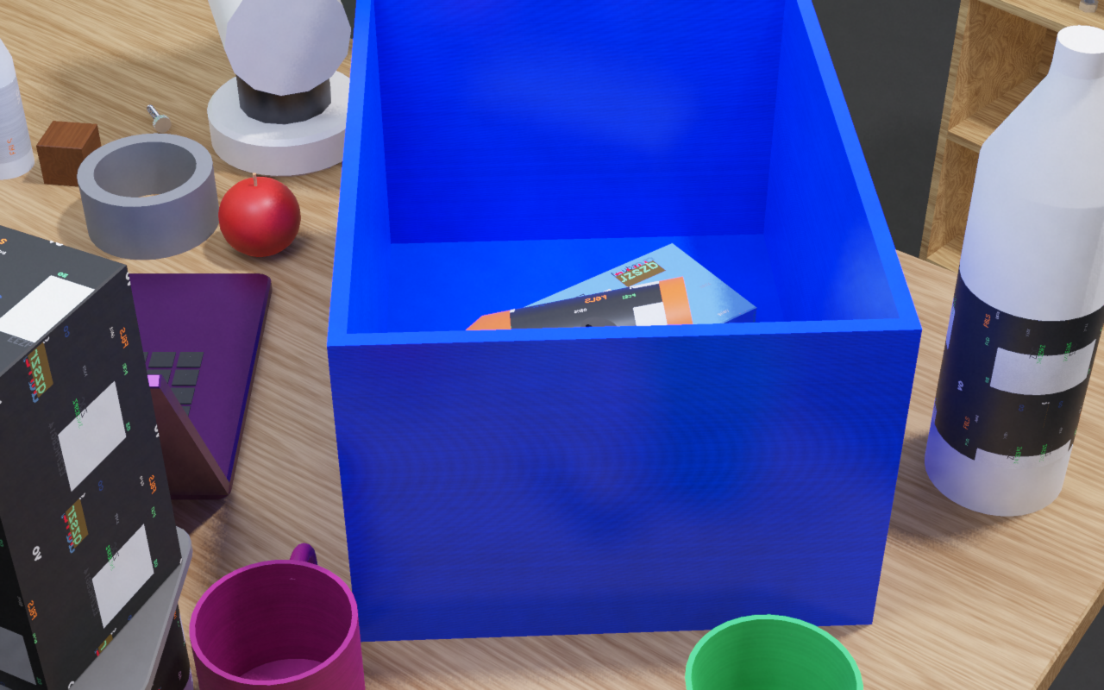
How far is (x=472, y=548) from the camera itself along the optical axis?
3.181ft

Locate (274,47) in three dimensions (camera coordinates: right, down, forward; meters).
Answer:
(-0.210, -0.225, 1.325)

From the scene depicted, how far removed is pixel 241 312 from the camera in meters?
1.235

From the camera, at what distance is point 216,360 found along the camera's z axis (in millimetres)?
1194

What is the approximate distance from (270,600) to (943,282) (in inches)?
22.63

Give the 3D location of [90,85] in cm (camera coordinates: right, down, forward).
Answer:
(-39.5, -22.2, 150.1)

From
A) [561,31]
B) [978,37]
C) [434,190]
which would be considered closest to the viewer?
[561,31]

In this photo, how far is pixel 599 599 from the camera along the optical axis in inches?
39.38

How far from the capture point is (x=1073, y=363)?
1.023 metres

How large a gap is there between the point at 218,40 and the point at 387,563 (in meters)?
0.737

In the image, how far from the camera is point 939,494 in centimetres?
110.9

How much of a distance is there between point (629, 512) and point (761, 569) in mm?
90

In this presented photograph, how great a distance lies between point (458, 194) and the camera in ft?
4.234

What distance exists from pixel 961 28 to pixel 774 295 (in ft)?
3.447

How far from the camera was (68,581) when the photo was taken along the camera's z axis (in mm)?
729

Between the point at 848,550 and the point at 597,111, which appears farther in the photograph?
the point at 597,111

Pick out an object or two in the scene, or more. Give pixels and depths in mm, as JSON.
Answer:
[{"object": "bottle", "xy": [1026, 295], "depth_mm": 990}]
